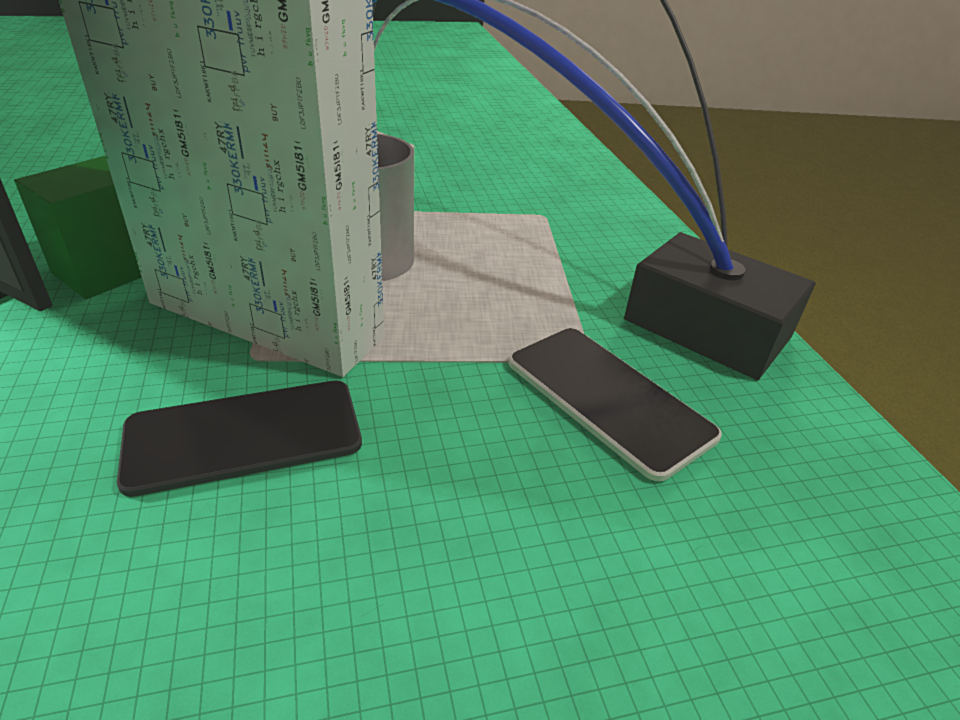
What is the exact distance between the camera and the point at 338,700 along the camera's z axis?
314 millimetres

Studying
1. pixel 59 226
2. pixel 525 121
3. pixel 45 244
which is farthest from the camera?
pixel 525 121

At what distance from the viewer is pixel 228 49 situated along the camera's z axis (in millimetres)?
376

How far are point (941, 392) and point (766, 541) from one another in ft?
6.229

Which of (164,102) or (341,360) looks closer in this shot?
(164,102)

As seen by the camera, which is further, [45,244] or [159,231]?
[45,244]

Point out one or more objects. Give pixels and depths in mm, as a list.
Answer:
- phone (616, 403): 479 mm

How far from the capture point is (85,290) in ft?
1.809

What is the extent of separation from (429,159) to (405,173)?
29.9 centimetres

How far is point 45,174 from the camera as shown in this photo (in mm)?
538

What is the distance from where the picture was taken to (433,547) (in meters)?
0.384

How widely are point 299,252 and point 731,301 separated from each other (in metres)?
0.324

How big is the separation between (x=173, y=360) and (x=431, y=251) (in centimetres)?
26.3

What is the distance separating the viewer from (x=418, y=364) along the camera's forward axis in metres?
0.516

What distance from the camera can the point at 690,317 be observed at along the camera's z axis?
53.6 cm

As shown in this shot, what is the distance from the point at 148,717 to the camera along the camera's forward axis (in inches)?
11.92

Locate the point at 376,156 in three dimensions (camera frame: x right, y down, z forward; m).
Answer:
(-0.069, -0.136, 0.440)

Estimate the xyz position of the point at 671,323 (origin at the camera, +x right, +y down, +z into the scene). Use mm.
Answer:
(161, -31, 551)
